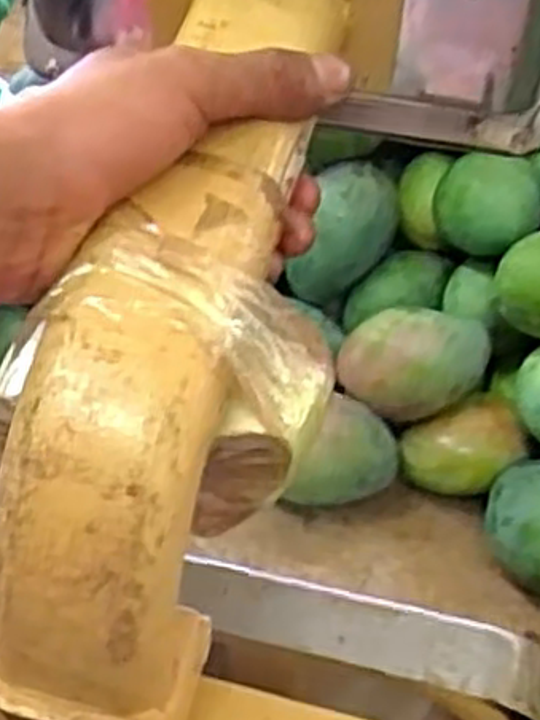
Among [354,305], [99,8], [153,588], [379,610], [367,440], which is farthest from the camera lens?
[354,305]

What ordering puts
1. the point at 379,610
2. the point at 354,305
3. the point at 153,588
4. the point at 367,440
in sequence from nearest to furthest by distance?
1. the point at 153,588
2. the point at 379,610
3. the point at 367,440
4. the point at 354,305

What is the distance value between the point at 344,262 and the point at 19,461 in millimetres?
794

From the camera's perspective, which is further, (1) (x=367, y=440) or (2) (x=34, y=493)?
(1) (x=367, y=440)

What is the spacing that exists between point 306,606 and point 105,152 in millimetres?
174

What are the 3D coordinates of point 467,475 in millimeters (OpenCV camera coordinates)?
(170, 101, 964)

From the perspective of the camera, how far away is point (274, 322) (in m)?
0.332

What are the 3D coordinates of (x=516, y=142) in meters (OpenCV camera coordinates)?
(0.103, -0.091, 0.474)

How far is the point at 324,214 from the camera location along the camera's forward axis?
1061mm

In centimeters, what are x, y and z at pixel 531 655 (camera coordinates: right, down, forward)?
(8.9, 10.2, 38.2)

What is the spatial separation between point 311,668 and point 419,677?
1.43 inches

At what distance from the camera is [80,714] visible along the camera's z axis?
12.93 inches

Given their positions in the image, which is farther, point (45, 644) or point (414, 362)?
point (414, 362)

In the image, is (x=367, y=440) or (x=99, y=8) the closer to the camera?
(x=99, y=8)

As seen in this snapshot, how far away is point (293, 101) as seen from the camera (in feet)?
1.206

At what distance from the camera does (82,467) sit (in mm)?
299

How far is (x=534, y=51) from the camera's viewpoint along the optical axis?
0.430 m

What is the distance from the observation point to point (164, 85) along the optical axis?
341mm

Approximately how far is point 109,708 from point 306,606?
0.089m

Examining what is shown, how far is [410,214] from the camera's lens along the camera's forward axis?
112.8 centimetres

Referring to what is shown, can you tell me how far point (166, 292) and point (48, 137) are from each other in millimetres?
58

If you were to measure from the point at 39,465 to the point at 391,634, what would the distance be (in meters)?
0.146

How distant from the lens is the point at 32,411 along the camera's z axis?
1.004 feet
